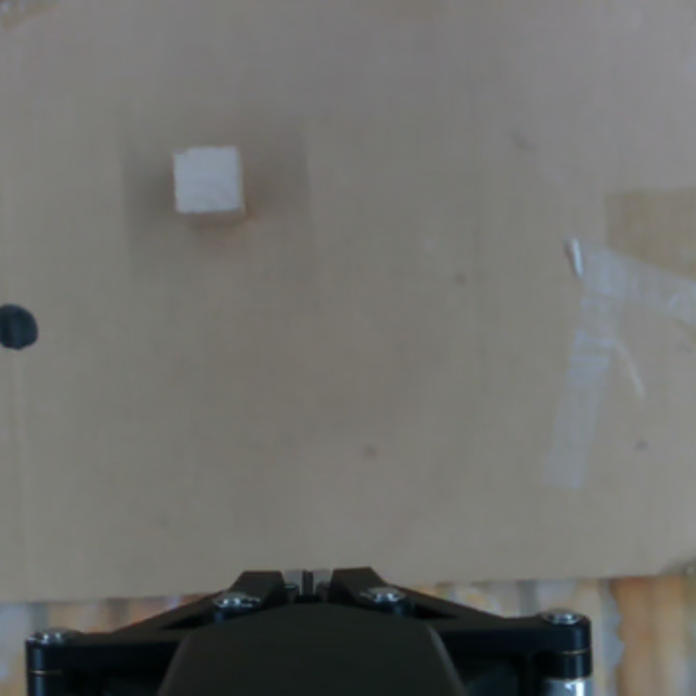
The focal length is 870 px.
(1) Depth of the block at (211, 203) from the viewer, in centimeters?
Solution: About 38.6 cm.
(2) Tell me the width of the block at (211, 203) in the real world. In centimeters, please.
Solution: About 3.0 cm.
